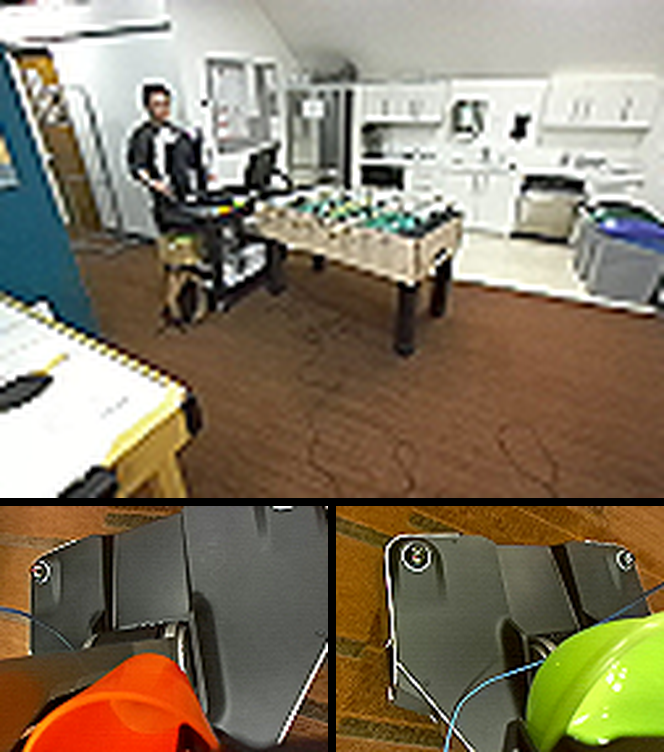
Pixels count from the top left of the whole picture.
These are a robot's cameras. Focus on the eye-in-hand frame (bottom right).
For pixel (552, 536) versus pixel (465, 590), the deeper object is pixel (552, 536).
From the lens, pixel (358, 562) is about 66.4 cm away.
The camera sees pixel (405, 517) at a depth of 73.2 cm.
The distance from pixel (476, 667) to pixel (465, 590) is 14.8 cm.
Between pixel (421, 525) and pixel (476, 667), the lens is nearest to pixel (476, 667).
